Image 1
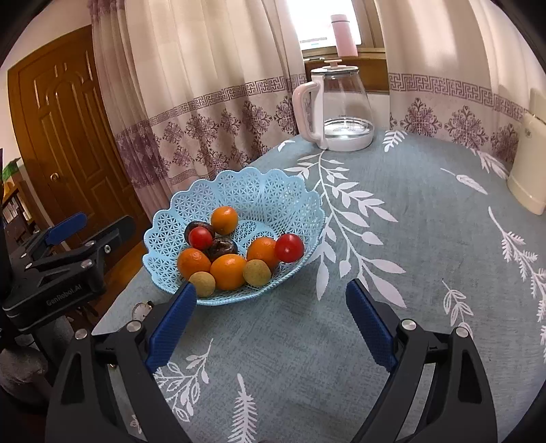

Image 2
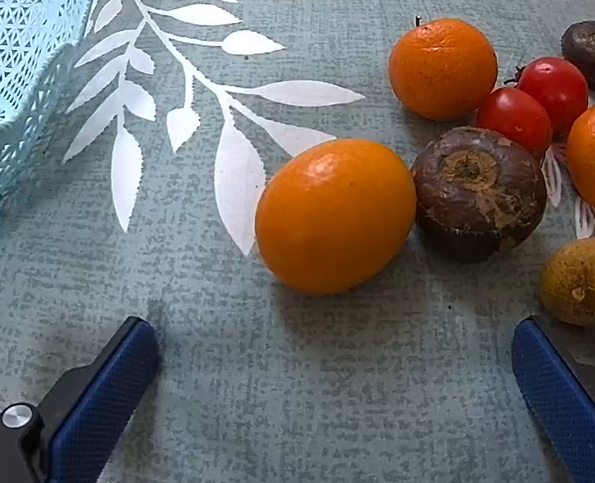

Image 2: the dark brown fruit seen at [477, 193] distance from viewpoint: 4 in
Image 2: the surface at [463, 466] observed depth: 4 in
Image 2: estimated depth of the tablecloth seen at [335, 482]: 4 in
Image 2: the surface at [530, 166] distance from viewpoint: 4 in
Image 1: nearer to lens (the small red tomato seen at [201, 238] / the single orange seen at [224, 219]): The small red tomato
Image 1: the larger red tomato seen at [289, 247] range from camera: 8 in
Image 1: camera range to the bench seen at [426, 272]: 7 in
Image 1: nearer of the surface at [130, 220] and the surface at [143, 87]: The surface at [130, 220]
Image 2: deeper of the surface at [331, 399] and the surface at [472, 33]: The surface at [472, 33]
